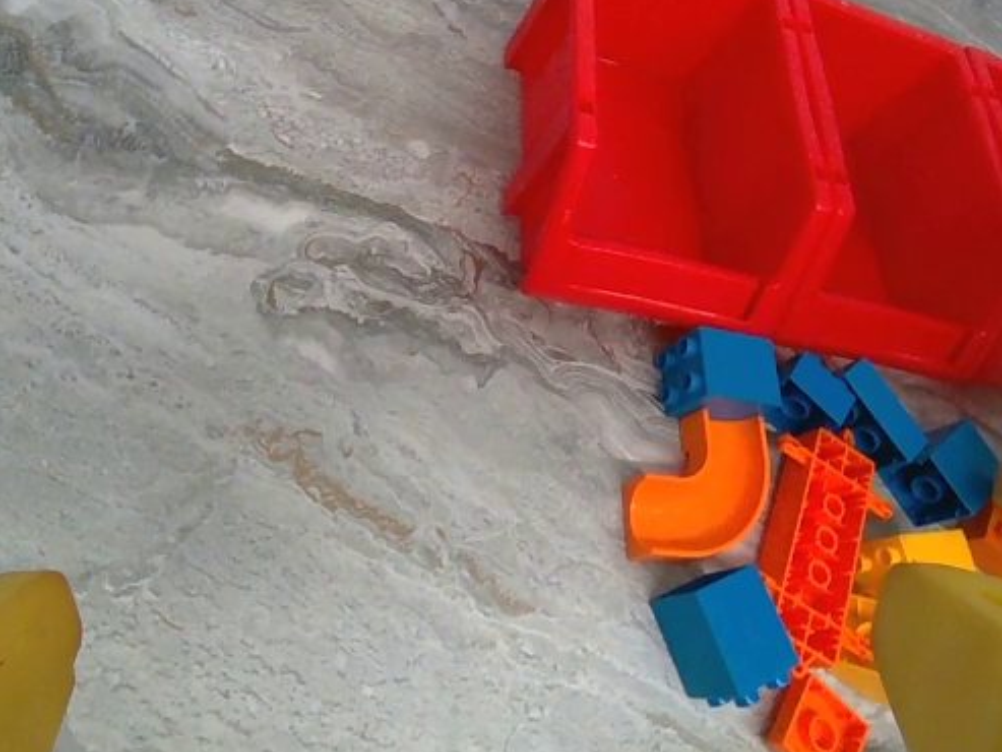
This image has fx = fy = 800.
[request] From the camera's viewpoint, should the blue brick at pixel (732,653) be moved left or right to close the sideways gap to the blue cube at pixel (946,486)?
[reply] right
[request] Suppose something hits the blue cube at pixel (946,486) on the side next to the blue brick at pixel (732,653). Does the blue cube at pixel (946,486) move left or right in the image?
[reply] right
